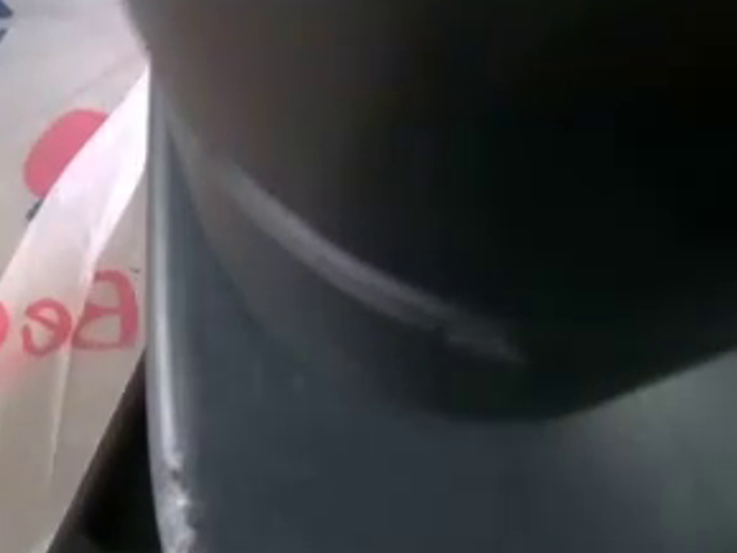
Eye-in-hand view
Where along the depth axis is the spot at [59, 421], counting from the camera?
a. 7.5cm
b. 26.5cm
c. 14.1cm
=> c
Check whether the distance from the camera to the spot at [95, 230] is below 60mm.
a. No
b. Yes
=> a
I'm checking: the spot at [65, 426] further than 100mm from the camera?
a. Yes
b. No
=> a
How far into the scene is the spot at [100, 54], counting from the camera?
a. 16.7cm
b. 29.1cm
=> a
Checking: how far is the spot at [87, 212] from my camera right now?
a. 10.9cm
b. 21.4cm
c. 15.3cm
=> c
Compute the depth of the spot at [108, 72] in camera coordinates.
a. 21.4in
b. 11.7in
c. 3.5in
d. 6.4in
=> d
